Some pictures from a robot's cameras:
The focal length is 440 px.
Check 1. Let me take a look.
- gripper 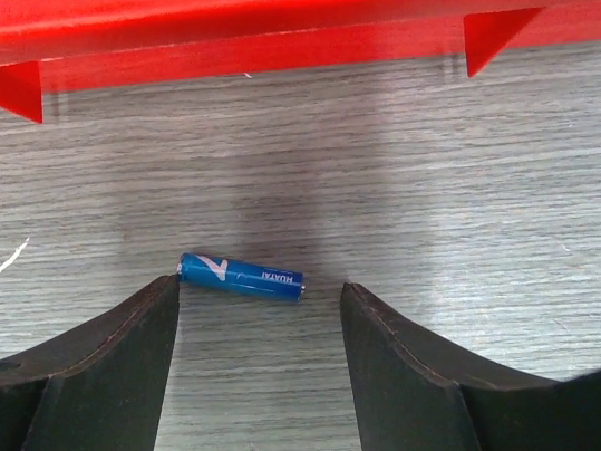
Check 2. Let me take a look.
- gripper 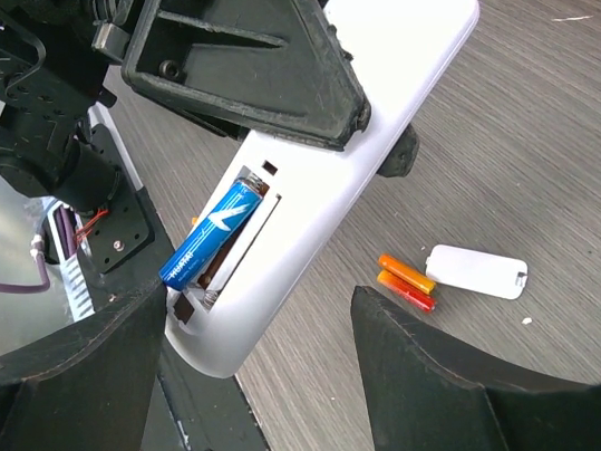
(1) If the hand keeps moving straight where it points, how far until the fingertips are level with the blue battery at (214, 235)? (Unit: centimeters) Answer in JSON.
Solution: {"value_cm": 0.7}
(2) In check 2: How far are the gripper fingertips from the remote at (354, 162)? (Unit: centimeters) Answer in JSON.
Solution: {"value_cm": 5.6}
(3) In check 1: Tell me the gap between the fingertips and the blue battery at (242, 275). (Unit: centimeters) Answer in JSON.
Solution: {"value_cm": 0.9}
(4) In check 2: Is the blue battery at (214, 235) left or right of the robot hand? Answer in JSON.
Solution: {"value": "left"}
